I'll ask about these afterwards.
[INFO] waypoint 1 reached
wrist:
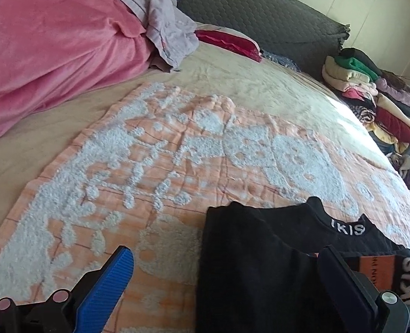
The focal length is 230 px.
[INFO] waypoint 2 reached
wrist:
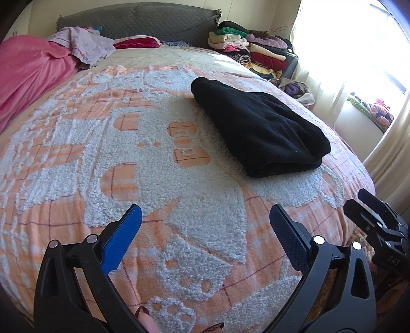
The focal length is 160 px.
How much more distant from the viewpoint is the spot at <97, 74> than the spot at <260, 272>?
Roughly 243 mm.

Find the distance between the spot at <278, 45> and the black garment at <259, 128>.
Roughly 1988 mm.

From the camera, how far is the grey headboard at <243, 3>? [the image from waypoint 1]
Roughly 1538 mm.

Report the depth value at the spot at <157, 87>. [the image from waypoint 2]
Roughly 355 mm.

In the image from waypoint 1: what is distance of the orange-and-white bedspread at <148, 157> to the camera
Roughly 327 mm.

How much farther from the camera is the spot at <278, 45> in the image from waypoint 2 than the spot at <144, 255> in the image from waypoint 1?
1150 mm.

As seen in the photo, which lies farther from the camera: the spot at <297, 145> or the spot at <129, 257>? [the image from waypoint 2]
The spot at <297, 145>.

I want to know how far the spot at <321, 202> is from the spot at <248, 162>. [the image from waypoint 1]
Roughly 139 mm.

